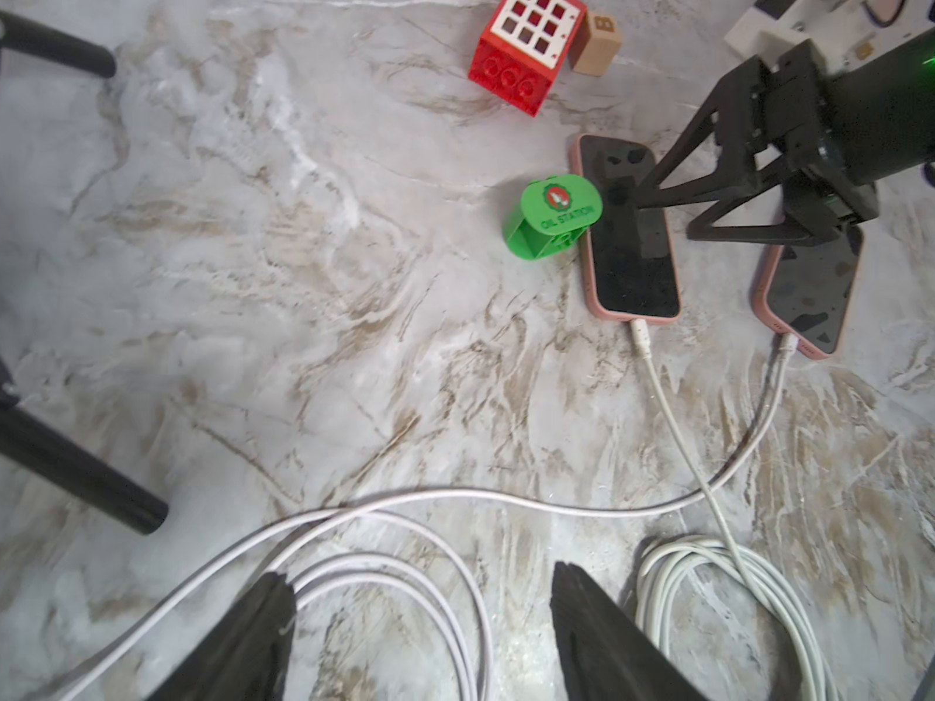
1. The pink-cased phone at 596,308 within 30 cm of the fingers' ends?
yep
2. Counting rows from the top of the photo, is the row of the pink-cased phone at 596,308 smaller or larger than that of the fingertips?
smaller
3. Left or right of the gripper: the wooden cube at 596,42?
right
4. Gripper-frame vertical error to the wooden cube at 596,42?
16.4 cm up
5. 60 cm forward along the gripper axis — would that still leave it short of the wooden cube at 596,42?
nope
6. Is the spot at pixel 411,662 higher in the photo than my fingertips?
nope
